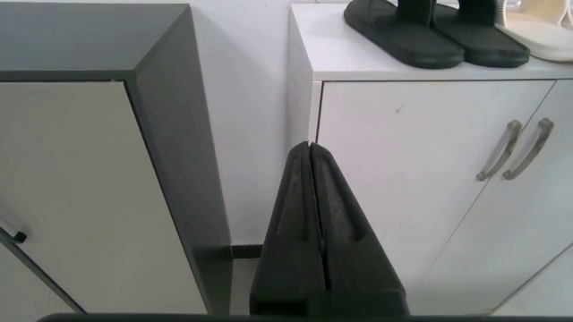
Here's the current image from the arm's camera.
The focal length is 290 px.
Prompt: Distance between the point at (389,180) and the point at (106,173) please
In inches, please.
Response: 10.1 inches.

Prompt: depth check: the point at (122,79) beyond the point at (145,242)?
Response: No.

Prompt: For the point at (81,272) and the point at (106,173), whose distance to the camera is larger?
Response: The point at (81,272).

